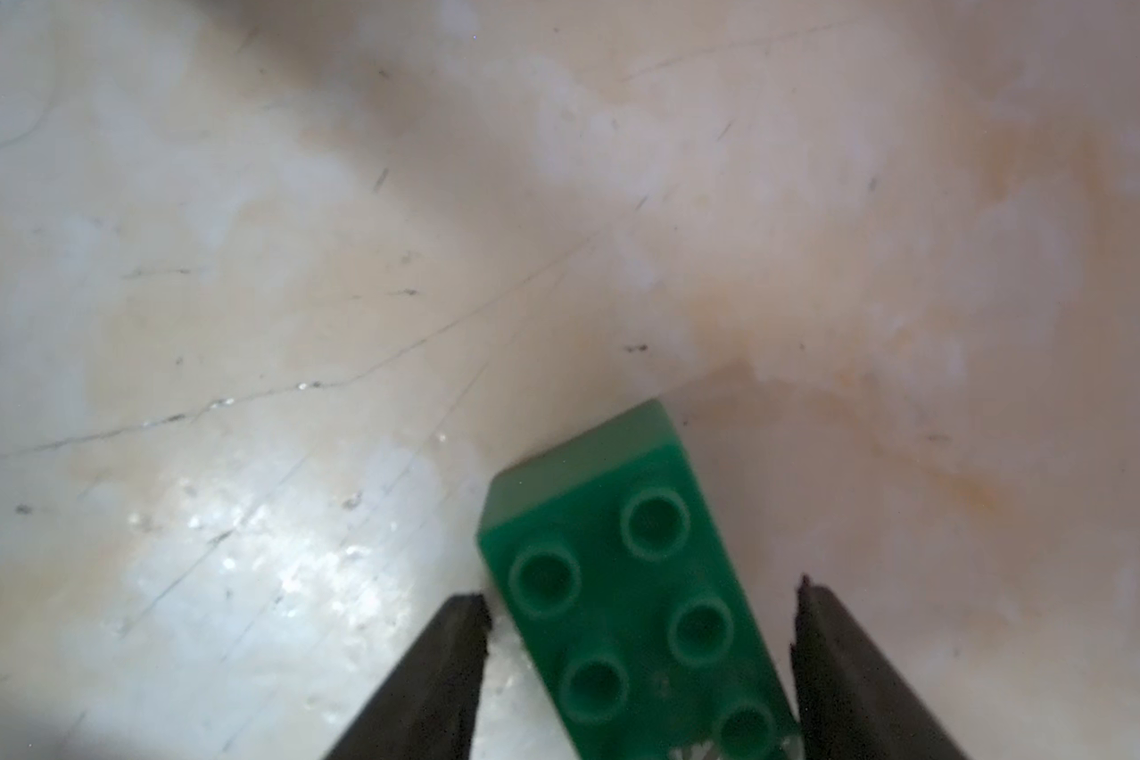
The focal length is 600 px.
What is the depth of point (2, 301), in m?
0.093
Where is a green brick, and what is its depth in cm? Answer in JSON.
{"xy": [605, 556], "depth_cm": 8.1}
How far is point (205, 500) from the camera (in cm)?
9.9
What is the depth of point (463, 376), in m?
0.102
